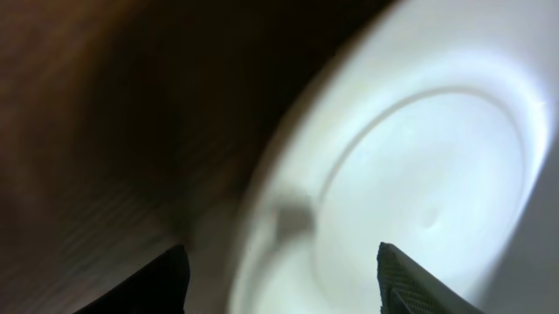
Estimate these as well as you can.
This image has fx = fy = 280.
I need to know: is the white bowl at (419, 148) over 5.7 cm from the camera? Yes
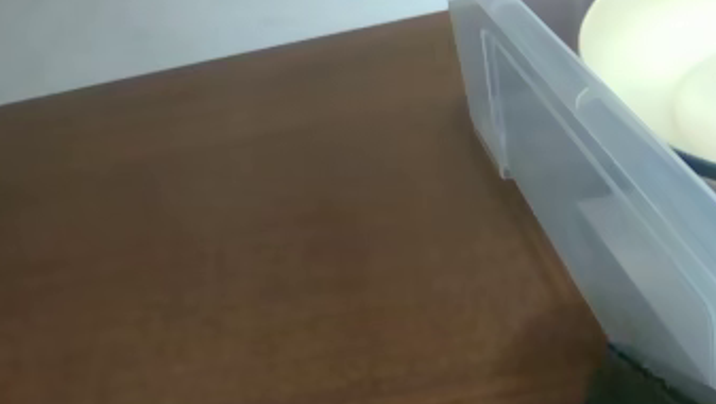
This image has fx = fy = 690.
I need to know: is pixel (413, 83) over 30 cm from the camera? Yes
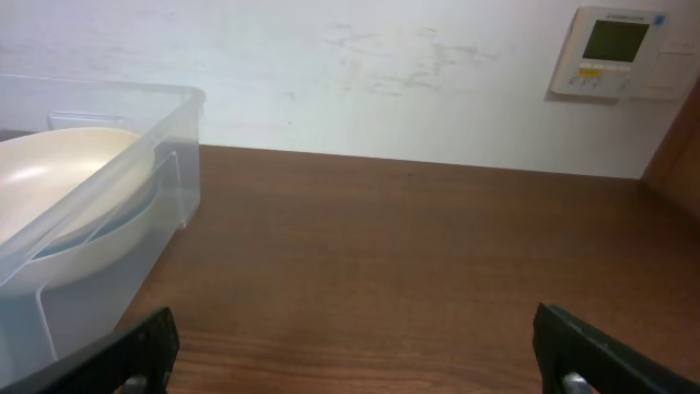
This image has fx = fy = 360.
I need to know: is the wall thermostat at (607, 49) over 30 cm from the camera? Yes
